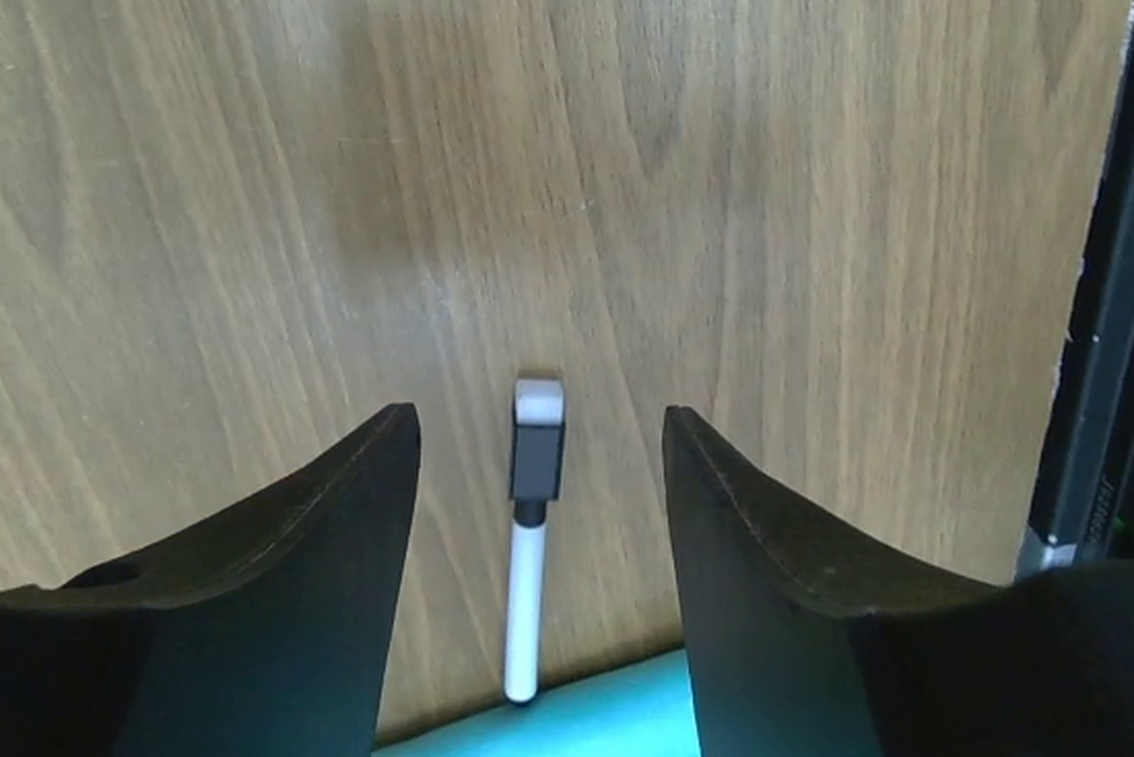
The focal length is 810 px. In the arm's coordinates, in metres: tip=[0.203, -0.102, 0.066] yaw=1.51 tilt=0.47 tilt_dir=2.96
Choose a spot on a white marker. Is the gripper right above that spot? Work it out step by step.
White marker: at (539, 399)
Going straight down, the gripper lands at: (535, 313)
Error right in the picture ≈ 0.000 m
Error up in the picture ≈ -0.020 m
Picture right, in the arm's axes = (cos(yaw), sin(yaw)) = (cos(1.51), sin(1.51)) = (0.061, 0.998)
Picture up, in the arm's axes = (-sin(yaw), cos(yaw)) = (-0.998, 0.061)
Move = error right · picture right + error up · picture up = 0.000 · (0.061, 0.998) + (-0.020) · (-0.998, 0.061) = (0.020, -0.001) m
New position = tip + move = (0.203, -0.102) + (0.020, -0.001) = (0.223, -0.103) m
Length of the move = √(0.020² + (-0.001)²) = 0.02002 m
Lined up (within 0.02 m)? 0.02002 ≥ 0.02, so no
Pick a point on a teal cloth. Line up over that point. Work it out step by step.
Teal cloth: at (607, 739)
Going straight down, the gripper lands at: (535, 313)
Error right in the picture ≈ 0.018 m
Error up in the picture ≈ -0.130 m
Picture right, in the arm's axes = (cos(yaw), sin(yaw)) = (cos(1.51), sin(1.51)) = (0.061, 0.998)
Picture up, in the arm's axes = (-sin(yaw), cos(yaw)) = (-0.998, 0.061)
Move = error right · picture right + error up · picture up = 0.018 · (0.061, 0.998) + (-0.130) · (-0.998, 0.061) = (0.131, 0.010) m
New position = tip + move = (0.203, -0.102) + (0.131, 0.010) = (0.334, -0.092) m
Length of the move = √(0.131² + 0.010²) = 0.131 m
Lined up before the move (within 0.02 m)? 0.131 ≥ 0.02, so no
